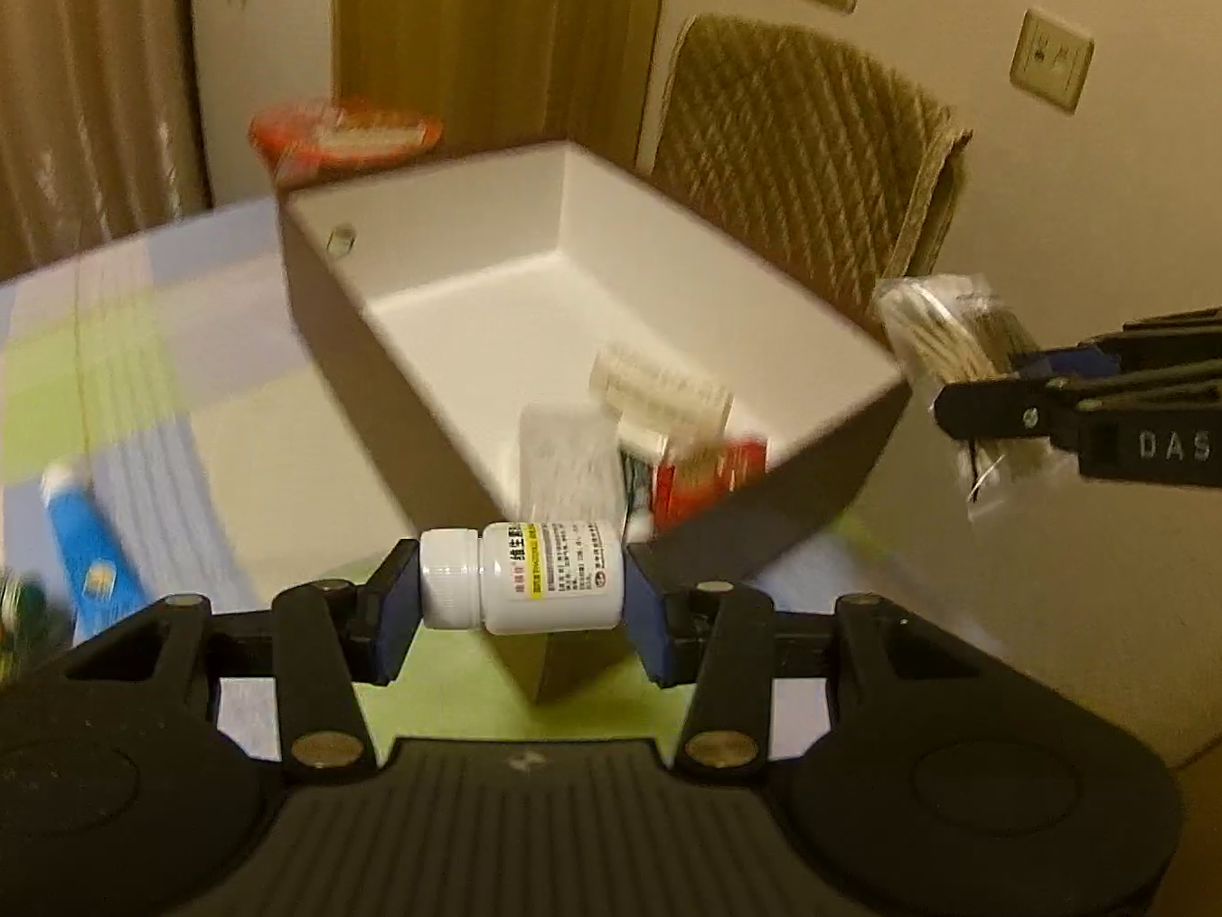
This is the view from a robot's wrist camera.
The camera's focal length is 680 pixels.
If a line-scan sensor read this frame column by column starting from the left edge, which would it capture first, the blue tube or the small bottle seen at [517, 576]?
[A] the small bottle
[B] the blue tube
[B] the blue tube
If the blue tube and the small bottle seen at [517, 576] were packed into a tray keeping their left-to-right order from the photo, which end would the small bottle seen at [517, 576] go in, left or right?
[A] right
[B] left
[A] right
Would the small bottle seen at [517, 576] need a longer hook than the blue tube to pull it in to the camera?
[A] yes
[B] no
[B] no
